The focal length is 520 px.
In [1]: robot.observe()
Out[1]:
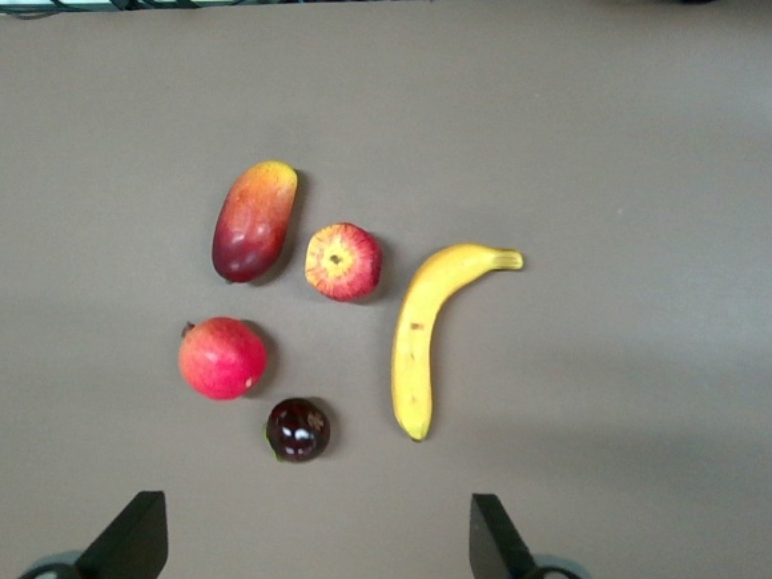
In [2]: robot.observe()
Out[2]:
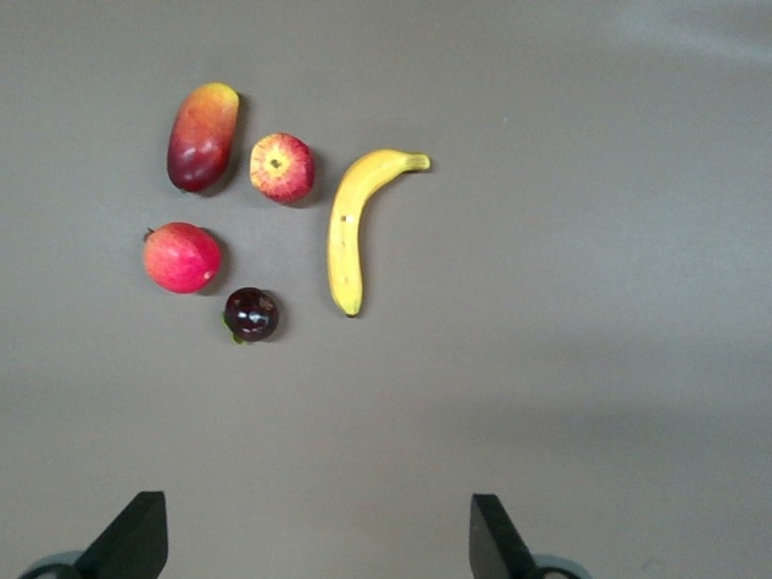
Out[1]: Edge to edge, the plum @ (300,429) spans 5.9 cm.
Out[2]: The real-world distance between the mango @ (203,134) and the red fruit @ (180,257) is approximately 13.1 cm.
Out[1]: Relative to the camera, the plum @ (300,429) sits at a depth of 46.7 cm.
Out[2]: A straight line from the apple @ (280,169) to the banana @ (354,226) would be 9.6 cm long.
